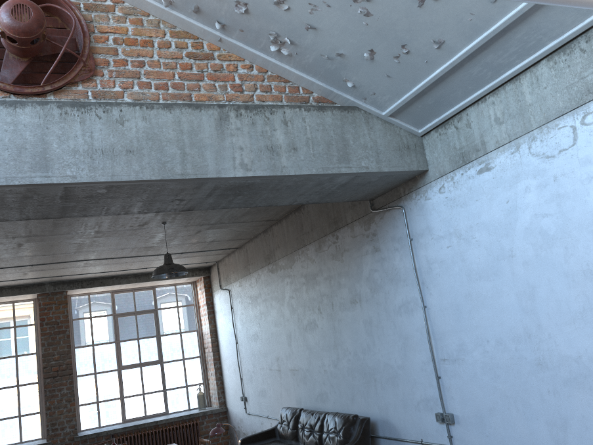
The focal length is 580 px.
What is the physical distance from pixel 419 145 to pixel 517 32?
5.55 feet

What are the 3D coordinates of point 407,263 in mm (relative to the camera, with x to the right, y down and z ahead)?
(1170, 429, 6173)

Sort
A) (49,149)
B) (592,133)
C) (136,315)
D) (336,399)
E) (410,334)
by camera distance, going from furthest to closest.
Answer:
(136,315), (336,399), (410,334), (49,149), (592,133)

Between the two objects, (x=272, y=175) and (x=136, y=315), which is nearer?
(x=272, y=175)

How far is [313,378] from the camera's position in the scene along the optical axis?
8.49m

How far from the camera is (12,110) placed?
4.33 m

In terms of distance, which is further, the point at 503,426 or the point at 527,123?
the point at 503,426

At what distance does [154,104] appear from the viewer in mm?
4785

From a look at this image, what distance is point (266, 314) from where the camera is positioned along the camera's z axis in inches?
396

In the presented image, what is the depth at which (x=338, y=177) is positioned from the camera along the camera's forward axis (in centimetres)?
548

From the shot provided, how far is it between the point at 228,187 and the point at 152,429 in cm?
838

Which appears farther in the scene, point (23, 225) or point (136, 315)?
point (136, 315)

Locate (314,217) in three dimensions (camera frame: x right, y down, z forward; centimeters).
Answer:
(25, -7, 810)

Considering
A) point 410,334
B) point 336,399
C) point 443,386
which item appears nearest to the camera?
point 443,386

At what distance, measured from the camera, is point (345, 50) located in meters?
4.91

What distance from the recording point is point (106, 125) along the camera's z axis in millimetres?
4588

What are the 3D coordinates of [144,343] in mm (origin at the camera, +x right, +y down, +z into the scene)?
(-3414, 2718, 13072)

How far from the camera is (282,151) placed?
515 cm

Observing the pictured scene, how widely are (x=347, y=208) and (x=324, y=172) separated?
2.04m

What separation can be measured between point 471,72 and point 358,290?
322 centimetres

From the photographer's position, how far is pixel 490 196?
4998 millimetres

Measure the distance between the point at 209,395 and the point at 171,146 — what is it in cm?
968

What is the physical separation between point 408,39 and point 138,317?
1030 centimetres
